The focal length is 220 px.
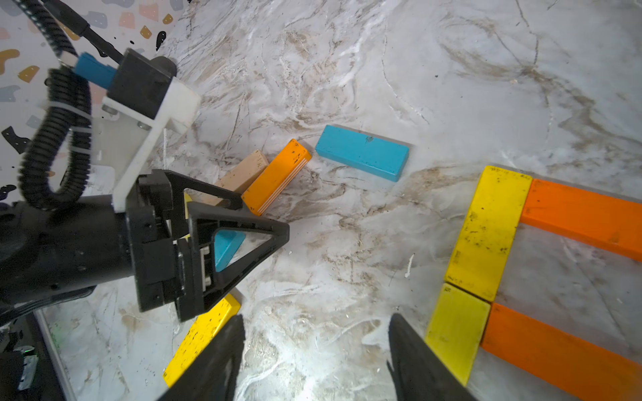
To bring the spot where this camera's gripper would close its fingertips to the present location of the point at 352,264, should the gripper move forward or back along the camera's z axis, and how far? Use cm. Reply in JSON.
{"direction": "forward", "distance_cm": 10.6}

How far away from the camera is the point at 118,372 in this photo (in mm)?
254

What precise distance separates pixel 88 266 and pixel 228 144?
20.6cm

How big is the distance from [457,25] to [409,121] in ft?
0.385

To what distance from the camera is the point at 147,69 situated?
0.448 feet

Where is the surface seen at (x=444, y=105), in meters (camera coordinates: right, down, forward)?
(0.124, -0.084, 0.218)

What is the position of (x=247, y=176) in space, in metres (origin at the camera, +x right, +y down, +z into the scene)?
(-0.079, -0.025, 0.259)

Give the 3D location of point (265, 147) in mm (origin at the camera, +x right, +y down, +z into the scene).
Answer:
(-64, -60, 284)

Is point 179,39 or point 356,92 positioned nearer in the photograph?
point 356,92

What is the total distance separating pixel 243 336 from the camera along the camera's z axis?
0.319 feet

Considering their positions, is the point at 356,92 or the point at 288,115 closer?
the point at 356,92

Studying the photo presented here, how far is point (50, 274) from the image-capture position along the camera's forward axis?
4.93 inches

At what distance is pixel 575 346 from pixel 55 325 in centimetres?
56.3

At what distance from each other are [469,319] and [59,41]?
0.287 metres

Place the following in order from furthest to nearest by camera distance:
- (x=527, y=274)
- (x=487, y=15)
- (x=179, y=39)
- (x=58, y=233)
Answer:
(x=179, y=39)
(x=487, y=15)
(x=527, y=274)
(x=58, y=233)

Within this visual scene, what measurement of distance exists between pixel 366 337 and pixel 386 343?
0.015 m

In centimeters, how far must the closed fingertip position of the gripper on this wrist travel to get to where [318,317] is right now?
11.2

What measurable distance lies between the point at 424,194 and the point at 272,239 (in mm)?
136

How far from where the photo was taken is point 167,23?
54.3cm

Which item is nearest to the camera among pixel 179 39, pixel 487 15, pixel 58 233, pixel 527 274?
pixel 58 233

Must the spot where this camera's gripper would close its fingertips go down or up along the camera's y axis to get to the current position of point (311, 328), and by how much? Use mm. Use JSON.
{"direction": "down", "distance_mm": 55}

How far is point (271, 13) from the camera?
37.6cm

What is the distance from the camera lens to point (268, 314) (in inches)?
8.41

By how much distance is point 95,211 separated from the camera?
5.75 inches

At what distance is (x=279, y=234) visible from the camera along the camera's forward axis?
18.0 centimetres

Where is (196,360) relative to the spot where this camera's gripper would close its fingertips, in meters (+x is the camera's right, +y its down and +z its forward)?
(-0.037, -0.004, -0.026)
